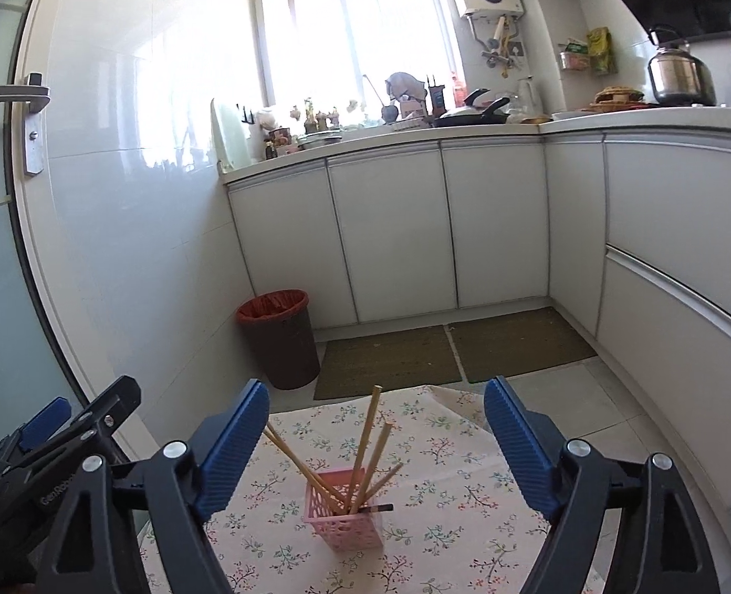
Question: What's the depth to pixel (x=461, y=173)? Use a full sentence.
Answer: The z-distance from the camera to pixel (x=461, y=173) is 104.8 centimetres.

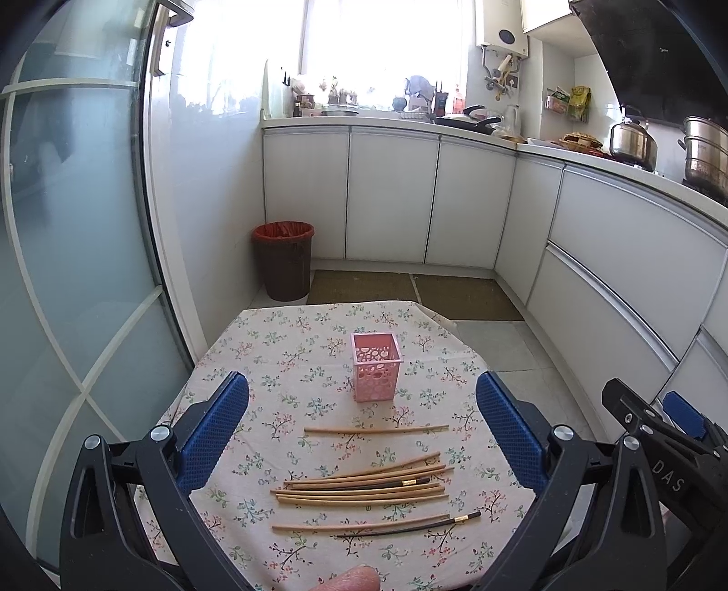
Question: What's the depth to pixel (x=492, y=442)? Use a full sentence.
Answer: The z-distance from the camera to pixel (x=492, y=442) is 39.2 centimetres.

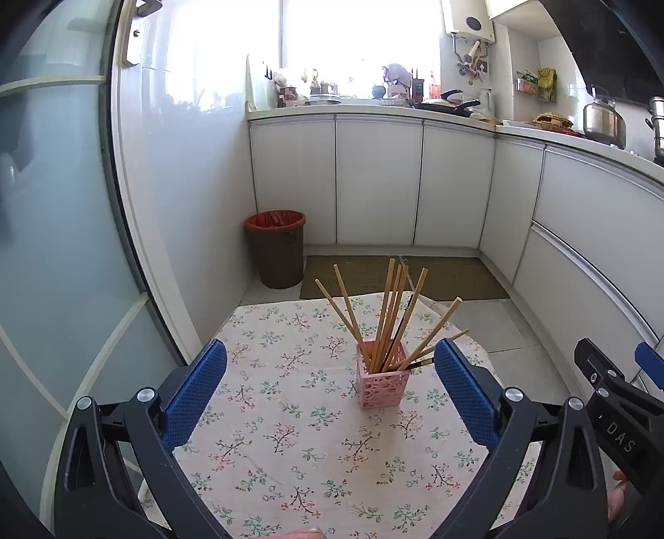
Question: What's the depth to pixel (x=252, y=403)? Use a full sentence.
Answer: The z-distance from the camera to pixel (x=252, y=403) is 38.8 centimetres.

